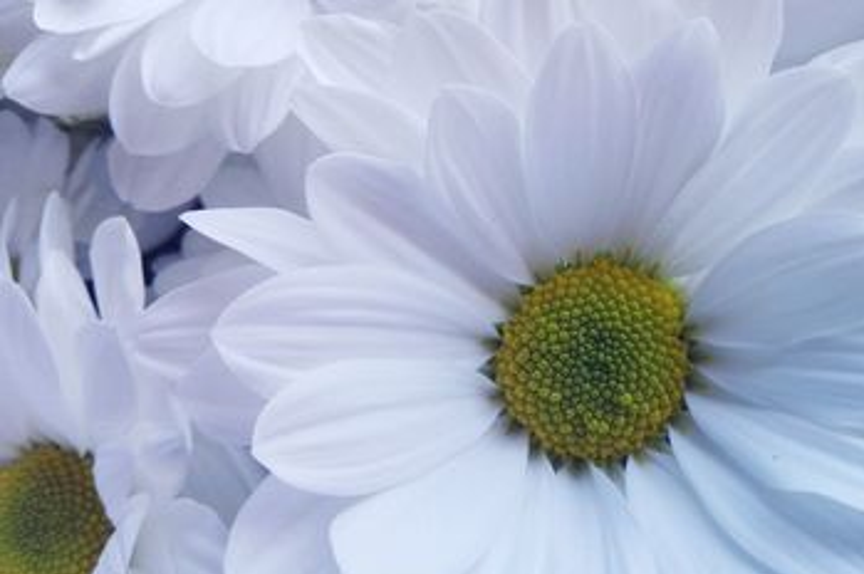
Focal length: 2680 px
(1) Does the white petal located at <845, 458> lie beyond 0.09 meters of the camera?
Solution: yes
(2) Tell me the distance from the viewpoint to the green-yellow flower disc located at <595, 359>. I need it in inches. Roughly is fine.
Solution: 9 inches
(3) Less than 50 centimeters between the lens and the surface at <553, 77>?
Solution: yes
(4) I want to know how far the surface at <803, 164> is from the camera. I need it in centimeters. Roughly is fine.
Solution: 21 centimeters
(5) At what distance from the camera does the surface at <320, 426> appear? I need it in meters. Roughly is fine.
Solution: 0.20 meters
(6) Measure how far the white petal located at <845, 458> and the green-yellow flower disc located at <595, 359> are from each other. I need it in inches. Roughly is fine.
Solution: 1 inch
